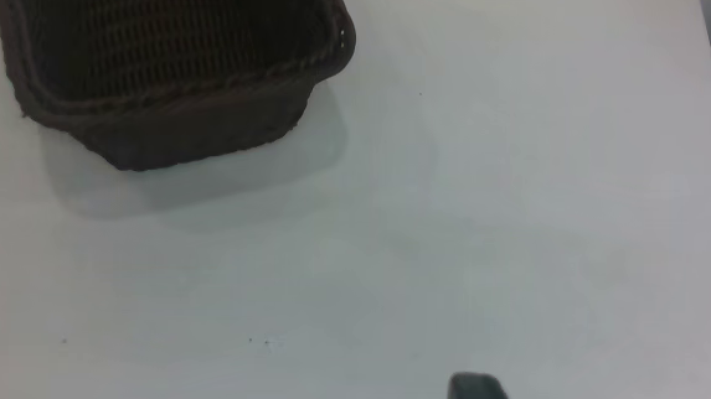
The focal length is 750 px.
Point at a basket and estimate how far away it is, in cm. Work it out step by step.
Location: (179, 123)
Endpoints: (3, 53), (353, 53)
Apparent size = 353 - 3 = 350 px
True size: about 18.6 cm
Distance = focal length * true size / apparent size = 750 * 18.6 / 350 = 39.9 cm
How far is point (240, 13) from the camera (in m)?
0.56
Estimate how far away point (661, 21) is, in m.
0.63
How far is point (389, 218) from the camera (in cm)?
50.6
